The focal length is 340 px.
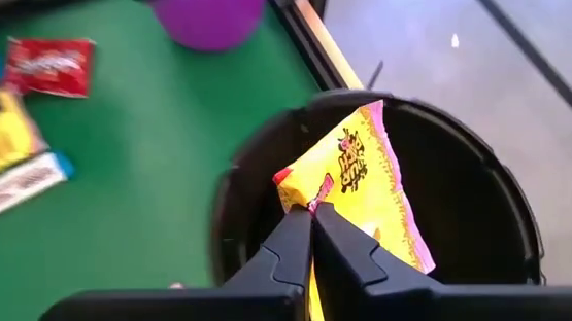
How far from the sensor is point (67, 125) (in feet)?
1.099

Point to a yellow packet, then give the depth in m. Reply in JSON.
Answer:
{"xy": [365, 176], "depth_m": 0.125}

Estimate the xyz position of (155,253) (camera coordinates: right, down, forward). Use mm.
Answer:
(-116, 83, 294)

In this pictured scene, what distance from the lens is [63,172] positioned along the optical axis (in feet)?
1.014

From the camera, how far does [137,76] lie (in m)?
0.360

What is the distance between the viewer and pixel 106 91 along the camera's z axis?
35.2cm

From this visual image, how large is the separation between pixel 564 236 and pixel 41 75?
5.120 ft

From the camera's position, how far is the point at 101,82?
355mm

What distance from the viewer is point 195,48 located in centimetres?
37.0

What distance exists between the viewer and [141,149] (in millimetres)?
330

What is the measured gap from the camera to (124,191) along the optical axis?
1.027 feet

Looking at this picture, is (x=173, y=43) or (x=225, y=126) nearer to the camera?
(x=225, y=126)

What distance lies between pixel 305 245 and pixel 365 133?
65mm

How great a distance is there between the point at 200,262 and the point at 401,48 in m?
1.452

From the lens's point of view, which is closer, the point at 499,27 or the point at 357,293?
the point at 357,293

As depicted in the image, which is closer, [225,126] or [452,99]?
[225,126]

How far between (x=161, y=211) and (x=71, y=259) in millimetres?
85

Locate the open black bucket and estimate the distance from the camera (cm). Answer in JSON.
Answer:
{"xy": [472, 198], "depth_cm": 21.9}

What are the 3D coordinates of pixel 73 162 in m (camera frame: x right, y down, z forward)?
(-0.207, 0.001, 0.321)
